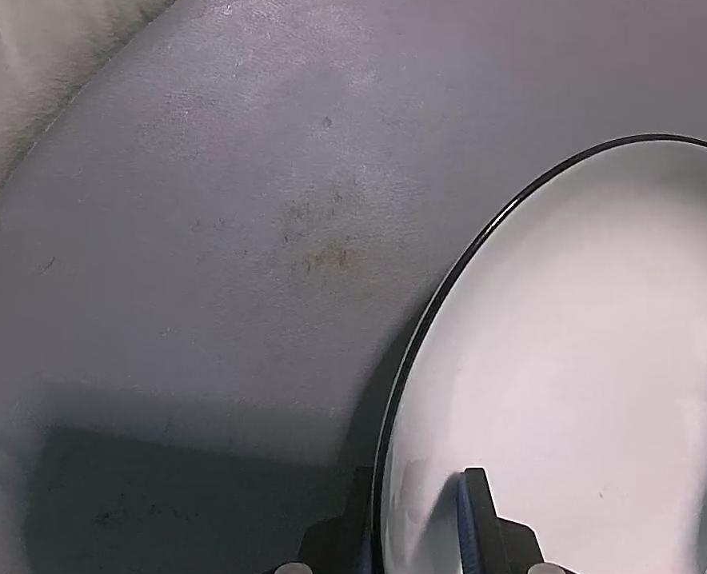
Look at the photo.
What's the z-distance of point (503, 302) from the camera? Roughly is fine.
approximately 12 cm

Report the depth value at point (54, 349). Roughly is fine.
approximately 12 cm

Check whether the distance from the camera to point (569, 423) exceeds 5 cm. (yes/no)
yes

